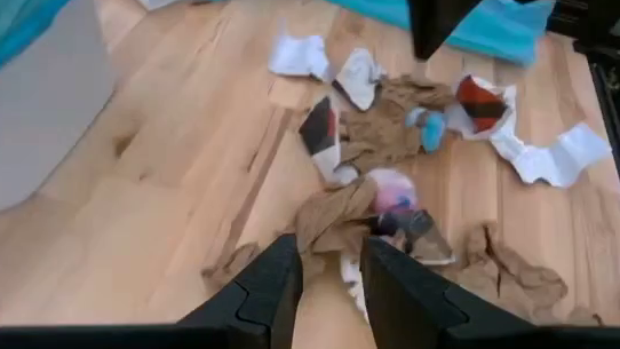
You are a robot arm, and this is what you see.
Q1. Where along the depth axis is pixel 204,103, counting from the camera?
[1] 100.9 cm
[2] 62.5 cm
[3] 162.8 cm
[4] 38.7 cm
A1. 4

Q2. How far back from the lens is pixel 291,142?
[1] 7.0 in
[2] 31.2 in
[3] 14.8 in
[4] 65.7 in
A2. 3

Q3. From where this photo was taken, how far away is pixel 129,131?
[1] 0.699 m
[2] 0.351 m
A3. 2

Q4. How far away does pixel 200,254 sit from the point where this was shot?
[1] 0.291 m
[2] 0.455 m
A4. 1

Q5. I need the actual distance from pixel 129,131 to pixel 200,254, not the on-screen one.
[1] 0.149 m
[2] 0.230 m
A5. 1

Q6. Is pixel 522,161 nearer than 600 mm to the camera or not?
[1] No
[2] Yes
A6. 2

